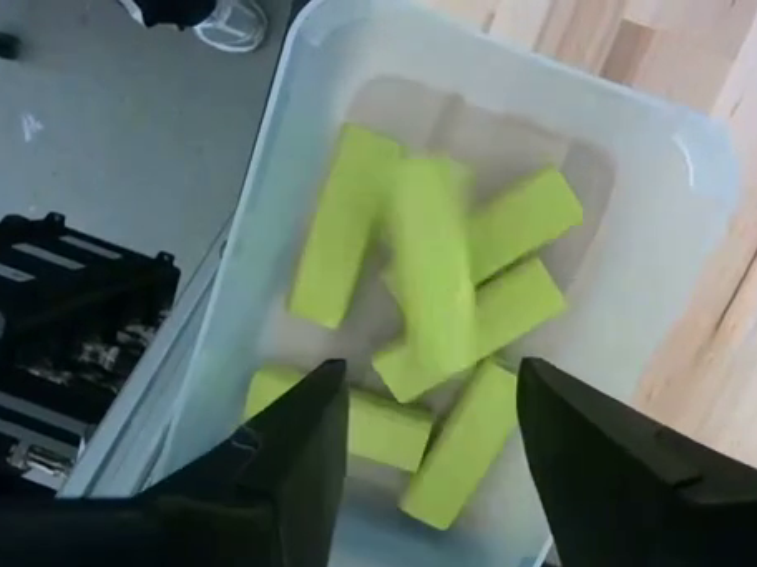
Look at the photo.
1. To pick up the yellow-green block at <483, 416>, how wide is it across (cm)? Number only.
2.3
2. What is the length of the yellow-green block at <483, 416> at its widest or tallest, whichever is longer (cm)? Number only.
7.3
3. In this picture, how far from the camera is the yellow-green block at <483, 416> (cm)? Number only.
21.3
